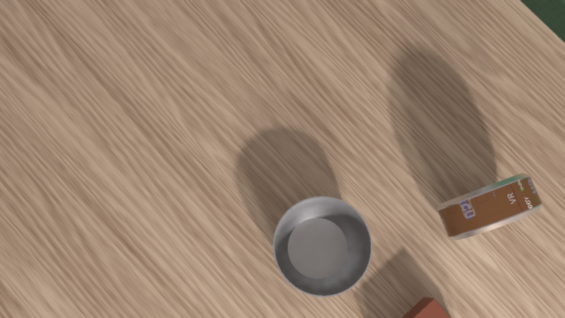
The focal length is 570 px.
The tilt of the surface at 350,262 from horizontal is 52°.
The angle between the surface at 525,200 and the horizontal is 20°.
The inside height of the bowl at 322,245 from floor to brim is 3.9 cm.
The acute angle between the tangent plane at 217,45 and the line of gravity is 90°.
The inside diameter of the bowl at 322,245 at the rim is 8.4 cm.
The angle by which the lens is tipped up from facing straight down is 12°.
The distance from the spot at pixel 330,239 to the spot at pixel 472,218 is 13.1 cm.
